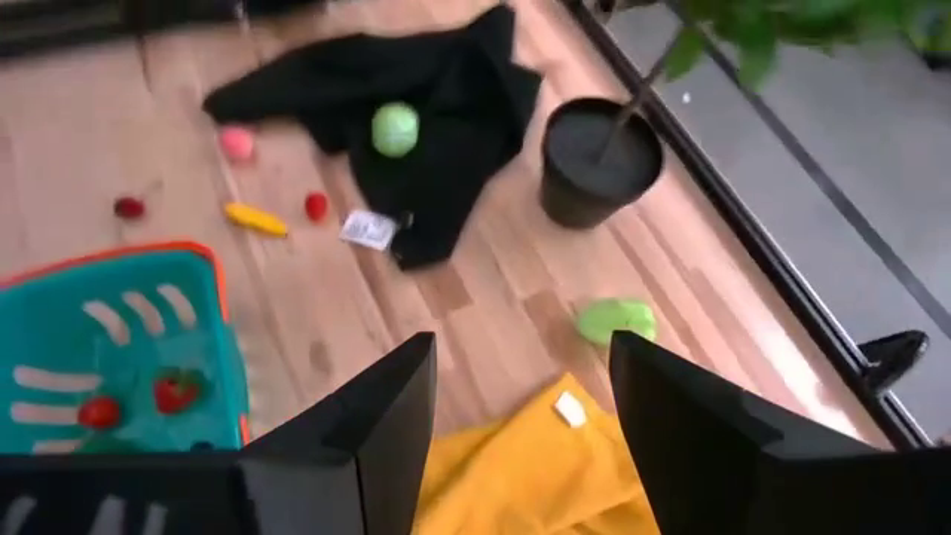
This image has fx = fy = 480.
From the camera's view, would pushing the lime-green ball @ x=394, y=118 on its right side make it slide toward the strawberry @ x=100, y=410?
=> yes
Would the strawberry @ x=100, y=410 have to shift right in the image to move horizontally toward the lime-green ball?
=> yes
